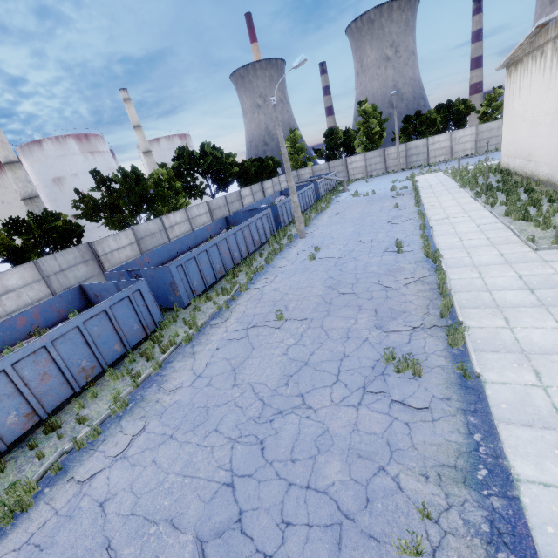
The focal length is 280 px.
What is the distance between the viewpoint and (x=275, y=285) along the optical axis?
1334 cm

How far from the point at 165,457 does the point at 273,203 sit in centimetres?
2610

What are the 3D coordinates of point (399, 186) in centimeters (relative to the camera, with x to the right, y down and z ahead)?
(1320, -1015, 3050)

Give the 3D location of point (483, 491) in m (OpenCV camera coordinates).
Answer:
(3.06, 3.18, 4.18)

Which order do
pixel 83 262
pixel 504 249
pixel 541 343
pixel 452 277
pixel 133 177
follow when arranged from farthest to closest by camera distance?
pixel 133 177, pixel 83 262, pixel 504 249, pixel 452 277, pixel 541 343

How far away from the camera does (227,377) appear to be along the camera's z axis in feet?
26.1

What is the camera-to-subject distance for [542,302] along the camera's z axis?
7.68m

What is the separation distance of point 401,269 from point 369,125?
40.5 m

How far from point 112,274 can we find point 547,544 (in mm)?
15999

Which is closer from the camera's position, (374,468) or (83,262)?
(374,468)

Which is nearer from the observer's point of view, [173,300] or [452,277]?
[452,277]

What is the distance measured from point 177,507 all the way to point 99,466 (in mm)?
2489

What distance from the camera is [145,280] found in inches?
440

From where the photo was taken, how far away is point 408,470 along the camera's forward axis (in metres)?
4.68

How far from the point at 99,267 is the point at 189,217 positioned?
899 centimetres

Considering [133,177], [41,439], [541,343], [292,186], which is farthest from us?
[133,177]

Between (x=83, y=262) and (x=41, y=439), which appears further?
(x=83, y=262)

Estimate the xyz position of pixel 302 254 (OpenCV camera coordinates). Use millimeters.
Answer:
(1390, -1495, 16781)

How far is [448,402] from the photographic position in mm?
5641

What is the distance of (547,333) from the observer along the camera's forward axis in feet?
21.9

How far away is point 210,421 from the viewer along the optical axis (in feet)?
21.9

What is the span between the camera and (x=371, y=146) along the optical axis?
4312cm

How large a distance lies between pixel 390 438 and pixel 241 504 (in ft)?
9.59
